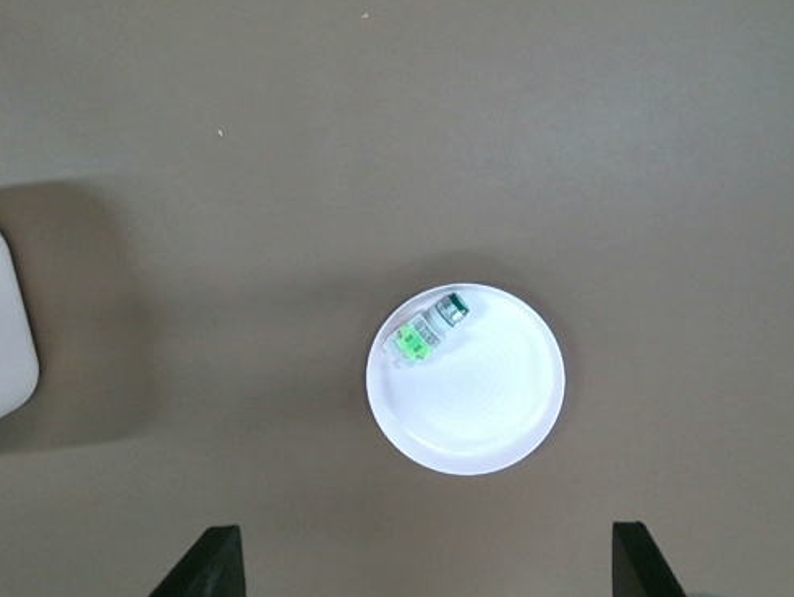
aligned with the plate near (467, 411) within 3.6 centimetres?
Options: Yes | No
No
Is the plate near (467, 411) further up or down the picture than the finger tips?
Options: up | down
up
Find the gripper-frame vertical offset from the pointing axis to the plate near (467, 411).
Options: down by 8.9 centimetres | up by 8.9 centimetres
down by 8.9 centimetres
